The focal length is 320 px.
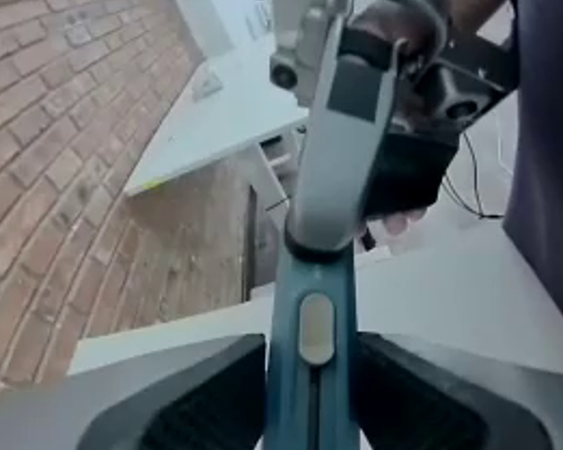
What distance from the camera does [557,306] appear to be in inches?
9.29

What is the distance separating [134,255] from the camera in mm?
778

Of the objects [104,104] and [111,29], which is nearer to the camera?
[104,104]

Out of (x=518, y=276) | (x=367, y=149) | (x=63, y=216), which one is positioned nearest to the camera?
(x=367, y=149)

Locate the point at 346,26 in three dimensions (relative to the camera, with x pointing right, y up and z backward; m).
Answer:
(0.028, 0.087, -0.125)

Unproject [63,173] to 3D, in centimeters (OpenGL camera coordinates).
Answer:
(-46.3, 9.8, -62.1)

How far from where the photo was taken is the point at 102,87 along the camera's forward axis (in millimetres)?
813

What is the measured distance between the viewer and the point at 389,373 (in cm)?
8.7

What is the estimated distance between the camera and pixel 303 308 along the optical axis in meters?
0.109

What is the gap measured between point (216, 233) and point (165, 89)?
61.1cm

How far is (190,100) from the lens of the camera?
1.115 meters

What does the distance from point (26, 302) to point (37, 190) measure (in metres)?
0.214

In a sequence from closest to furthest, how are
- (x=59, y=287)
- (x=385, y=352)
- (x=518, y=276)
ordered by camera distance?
1. (x=385, y=352)
2. (x=518, y=276)
3. (x=59, y=287)

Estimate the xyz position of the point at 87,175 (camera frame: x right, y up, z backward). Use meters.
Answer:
(-0.448, 0.104, -0.689)

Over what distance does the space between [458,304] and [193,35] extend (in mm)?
1984

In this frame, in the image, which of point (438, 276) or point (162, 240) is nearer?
point (438, 276)

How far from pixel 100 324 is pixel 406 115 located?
66.8 centimetres

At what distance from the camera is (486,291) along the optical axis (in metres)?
0.278

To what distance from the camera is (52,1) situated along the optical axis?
25.56 inches

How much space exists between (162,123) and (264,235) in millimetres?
756

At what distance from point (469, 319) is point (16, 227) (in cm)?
66.8

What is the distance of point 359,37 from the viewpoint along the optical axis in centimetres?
12.4
